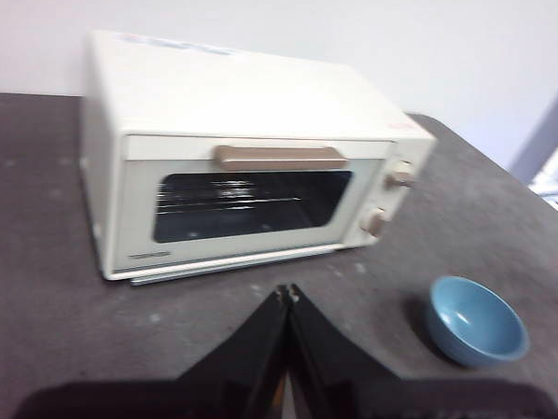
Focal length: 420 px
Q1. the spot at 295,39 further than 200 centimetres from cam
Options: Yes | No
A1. No

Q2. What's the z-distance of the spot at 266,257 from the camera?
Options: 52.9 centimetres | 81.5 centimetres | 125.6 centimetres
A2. 52.9 centimetres

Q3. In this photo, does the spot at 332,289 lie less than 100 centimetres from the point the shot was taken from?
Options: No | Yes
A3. Yes

